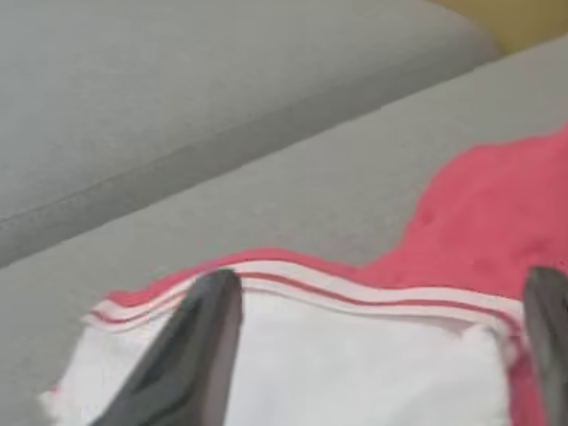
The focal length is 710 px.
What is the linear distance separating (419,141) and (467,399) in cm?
21.7

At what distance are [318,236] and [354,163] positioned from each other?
7.4 cm

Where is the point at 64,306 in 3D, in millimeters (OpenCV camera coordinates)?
(-91, 40, 311)

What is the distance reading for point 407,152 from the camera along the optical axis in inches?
14.33

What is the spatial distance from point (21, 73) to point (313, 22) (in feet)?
0.87

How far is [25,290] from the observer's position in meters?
0.33

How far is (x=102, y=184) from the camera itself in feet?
1.74

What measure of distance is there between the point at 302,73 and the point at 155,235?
0.969 feet

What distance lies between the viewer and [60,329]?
0.30m

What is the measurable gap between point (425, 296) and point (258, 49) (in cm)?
46.0

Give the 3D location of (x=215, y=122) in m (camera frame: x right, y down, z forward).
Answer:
(-0.052, -0.071, 0.570)

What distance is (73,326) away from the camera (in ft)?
0.97

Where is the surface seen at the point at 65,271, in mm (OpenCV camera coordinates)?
(-99, 27, 341)

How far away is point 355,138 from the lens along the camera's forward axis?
1.310 feet

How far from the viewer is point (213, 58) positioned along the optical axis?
63.0 cm

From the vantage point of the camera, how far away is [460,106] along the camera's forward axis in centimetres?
41.0

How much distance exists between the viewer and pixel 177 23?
705mm
